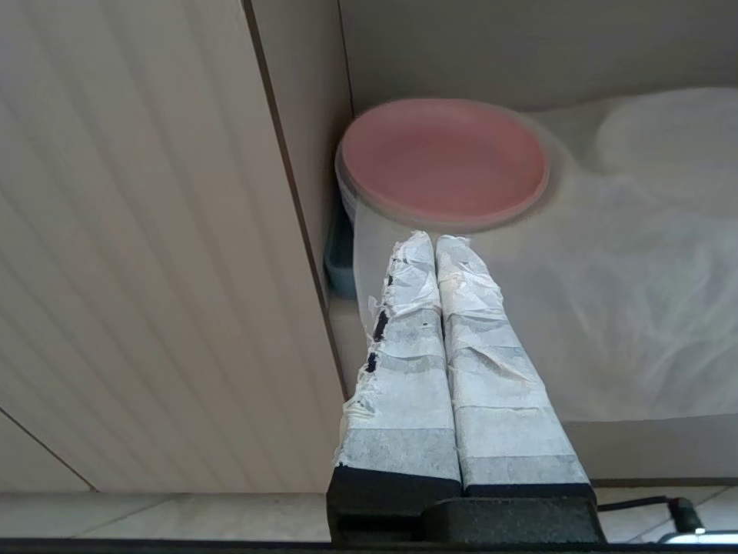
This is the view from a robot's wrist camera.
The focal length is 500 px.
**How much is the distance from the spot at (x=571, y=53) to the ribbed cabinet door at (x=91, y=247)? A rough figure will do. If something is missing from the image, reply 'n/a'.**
57 cm

